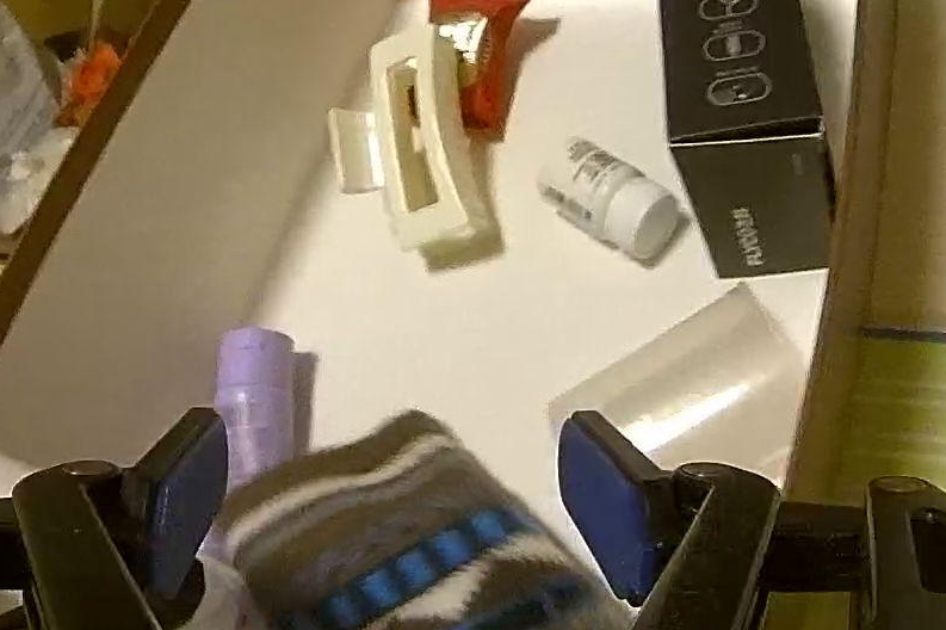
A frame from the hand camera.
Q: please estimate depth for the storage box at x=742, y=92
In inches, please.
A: About 8.9 in from the camera.
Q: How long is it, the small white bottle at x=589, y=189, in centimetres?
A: close to 5.1 cm
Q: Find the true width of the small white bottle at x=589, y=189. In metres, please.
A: 0.027 m wide.
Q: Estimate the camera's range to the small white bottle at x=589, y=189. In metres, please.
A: Its depth is about 0.300 m.
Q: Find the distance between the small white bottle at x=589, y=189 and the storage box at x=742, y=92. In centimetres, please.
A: It's about 8.3 cm.
